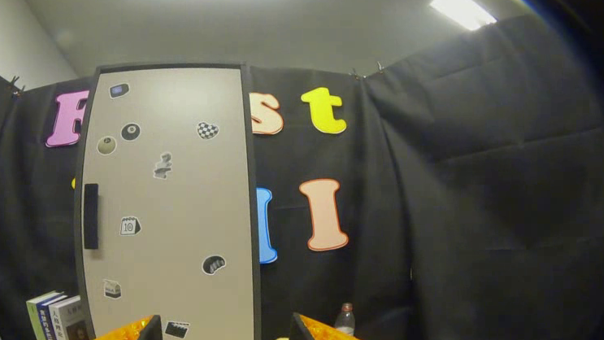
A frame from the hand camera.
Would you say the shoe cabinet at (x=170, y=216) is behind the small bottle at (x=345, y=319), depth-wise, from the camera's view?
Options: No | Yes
No
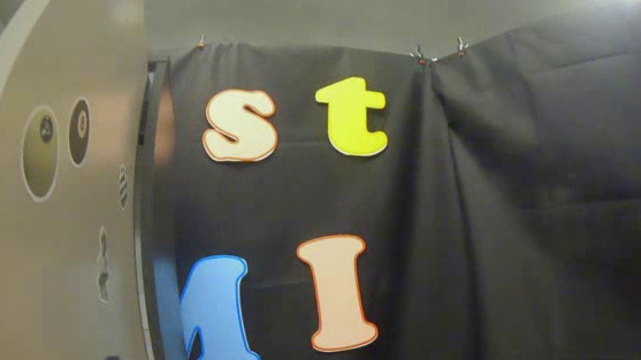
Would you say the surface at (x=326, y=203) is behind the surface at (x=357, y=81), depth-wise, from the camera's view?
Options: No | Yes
No
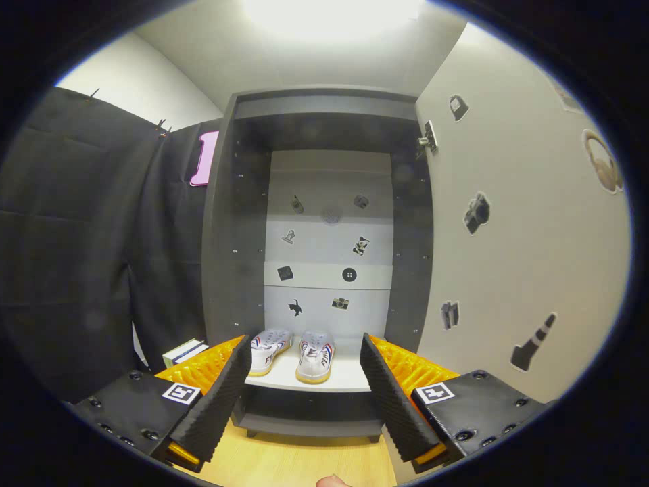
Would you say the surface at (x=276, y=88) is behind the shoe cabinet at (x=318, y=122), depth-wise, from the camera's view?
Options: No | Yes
No
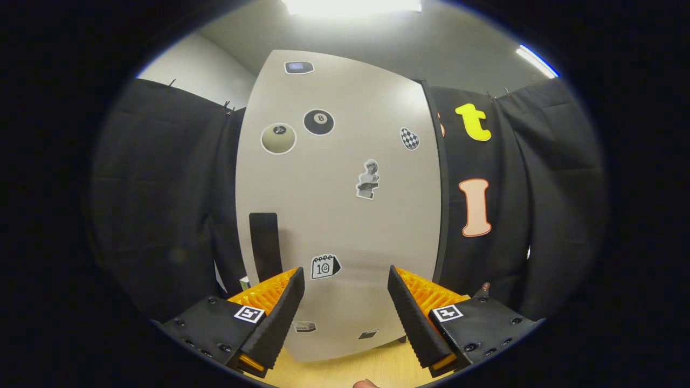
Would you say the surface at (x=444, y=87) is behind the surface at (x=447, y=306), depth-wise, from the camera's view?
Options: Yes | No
Yes
